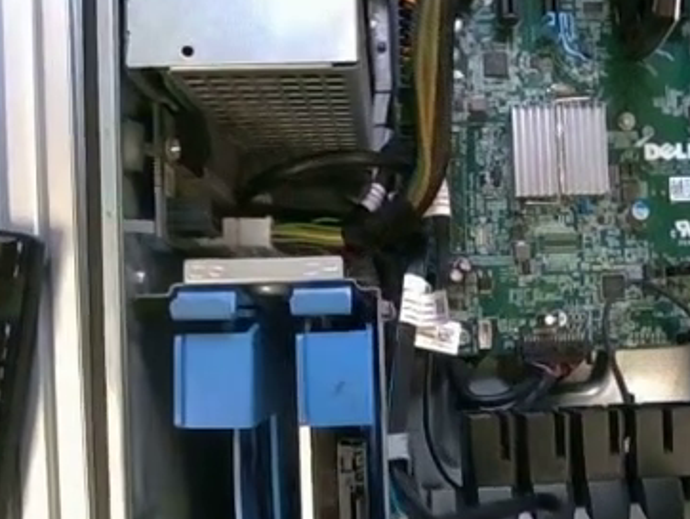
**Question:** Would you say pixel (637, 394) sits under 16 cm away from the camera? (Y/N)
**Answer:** N

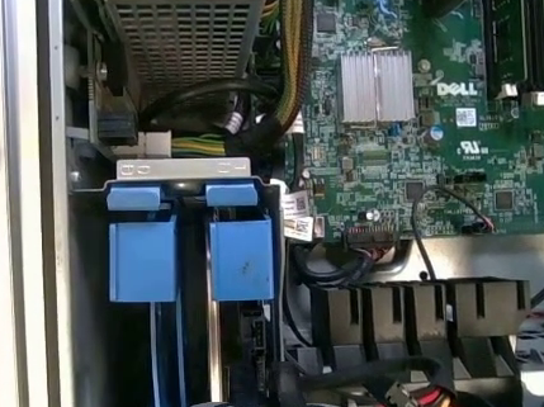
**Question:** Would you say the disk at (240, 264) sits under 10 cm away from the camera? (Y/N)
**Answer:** N

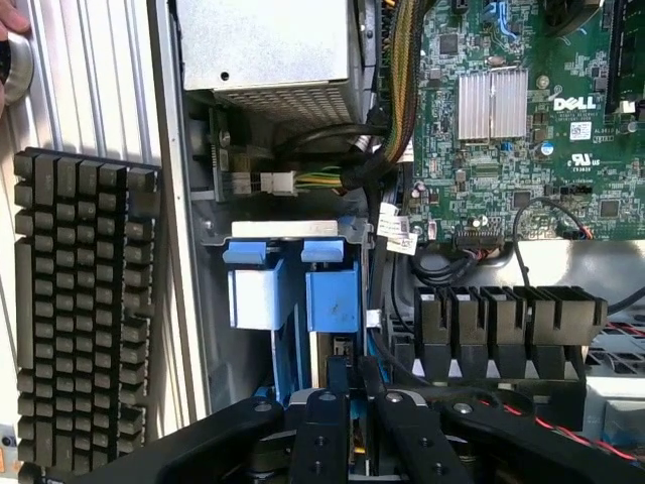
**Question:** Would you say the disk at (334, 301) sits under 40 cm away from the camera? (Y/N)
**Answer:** Y

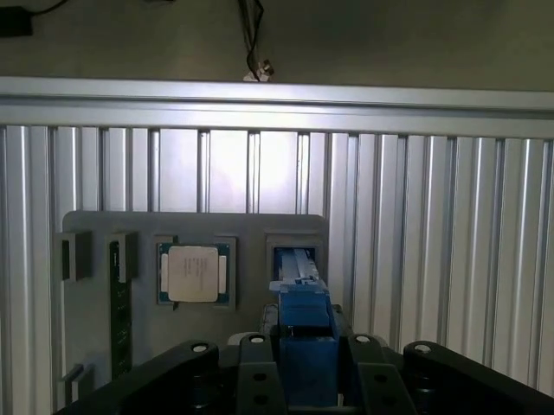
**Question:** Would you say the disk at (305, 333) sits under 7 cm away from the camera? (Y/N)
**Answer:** N

